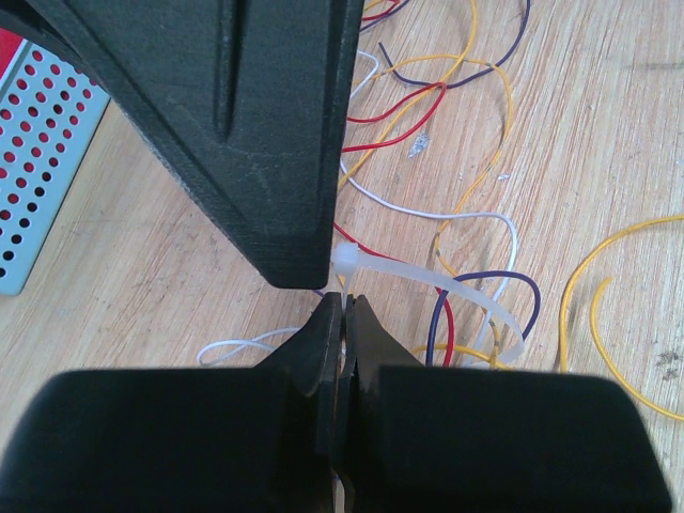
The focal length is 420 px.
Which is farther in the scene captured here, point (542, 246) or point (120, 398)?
point (542, 246)

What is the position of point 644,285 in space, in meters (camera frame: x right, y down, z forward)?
(0.120, 0.011, 0.165)

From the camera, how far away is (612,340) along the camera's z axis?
0.534 feet

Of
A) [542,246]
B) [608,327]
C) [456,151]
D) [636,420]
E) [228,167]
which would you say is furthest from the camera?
[456,151]

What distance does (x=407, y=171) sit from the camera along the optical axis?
233 mm

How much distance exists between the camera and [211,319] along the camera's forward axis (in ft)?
0.834

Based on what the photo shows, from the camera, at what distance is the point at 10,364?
0.324m

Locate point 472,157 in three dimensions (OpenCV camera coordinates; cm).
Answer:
(6.8, -5.3, 21.9)

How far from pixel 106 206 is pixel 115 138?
0.077 meters

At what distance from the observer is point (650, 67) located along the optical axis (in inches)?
7.71

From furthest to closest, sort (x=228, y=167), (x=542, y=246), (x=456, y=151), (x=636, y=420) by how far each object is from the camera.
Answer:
1. (x=456, y=151)
2. (x=542, y=246)
3. (x=228, y=167)
4. (x=636, y=420)

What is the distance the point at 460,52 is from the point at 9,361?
39.8cm

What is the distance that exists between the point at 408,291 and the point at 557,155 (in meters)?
0.097

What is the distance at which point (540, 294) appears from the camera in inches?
7.08

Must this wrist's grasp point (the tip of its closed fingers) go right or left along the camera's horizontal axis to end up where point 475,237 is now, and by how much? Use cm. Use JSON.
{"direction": "right", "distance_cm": 7.0}

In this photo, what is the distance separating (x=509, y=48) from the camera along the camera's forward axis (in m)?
0.234

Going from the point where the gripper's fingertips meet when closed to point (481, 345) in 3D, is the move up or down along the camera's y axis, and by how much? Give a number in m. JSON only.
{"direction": "down", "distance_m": 0.021}

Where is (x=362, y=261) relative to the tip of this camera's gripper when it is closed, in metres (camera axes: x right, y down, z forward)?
(0.016, -0.016, 0.062)

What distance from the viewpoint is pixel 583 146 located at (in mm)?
196

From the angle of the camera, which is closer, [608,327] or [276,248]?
[276,248]

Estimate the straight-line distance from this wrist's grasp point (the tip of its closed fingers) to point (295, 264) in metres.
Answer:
0.064

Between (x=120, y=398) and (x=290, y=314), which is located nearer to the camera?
(x=120, y=398)

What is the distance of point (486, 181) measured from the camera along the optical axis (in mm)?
210

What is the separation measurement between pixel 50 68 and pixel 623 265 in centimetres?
44.6

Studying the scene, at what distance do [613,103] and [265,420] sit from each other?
0.230 m

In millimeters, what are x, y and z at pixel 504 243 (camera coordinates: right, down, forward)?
(76, -7, 195)

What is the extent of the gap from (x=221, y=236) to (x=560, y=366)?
20.8 centimetres
